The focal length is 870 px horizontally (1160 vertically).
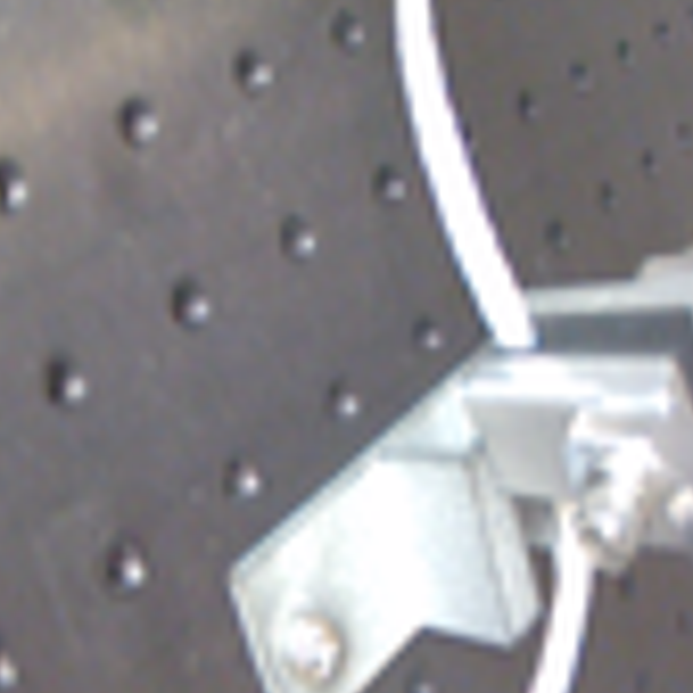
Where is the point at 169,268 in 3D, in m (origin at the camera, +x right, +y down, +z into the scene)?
(-0.030, -0.010, 0.143)

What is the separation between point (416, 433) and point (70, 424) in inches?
2.81

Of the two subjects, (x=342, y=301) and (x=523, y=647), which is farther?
(x=523, y=647)

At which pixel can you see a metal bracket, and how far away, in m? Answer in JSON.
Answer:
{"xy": [424, 565], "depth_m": 0.164}

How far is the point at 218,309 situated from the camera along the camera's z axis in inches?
5.86

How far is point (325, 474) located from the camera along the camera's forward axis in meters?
0.162

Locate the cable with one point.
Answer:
(441, 111)

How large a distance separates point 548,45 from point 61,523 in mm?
147

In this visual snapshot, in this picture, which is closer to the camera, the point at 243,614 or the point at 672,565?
the point at 243,614

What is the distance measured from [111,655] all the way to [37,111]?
0.067m

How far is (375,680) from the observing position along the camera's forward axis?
0.552 feet

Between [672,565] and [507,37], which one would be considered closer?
[507,37]

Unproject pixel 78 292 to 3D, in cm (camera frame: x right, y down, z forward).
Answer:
(-4.3, -0.7, 13.3)

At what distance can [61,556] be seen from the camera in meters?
0.129

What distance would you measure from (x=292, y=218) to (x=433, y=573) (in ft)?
0.188

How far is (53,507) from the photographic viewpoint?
129mm

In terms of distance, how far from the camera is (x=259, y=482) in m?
0.153

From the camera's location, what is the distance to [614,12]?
0.753 ft

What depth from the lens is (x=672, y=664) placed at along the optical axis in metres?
0.239
